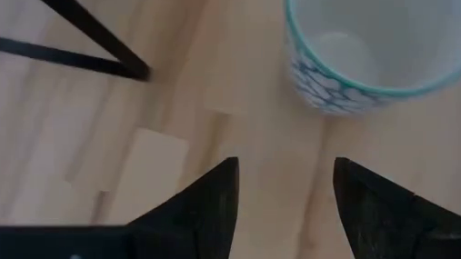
side shift to align with the mug:
right: 6.1 cm
gripper advance needed to reach the mug:
13.0 cm
wrist cam up-down from the gripper's centerline to the mug:
up: 2.0 cm
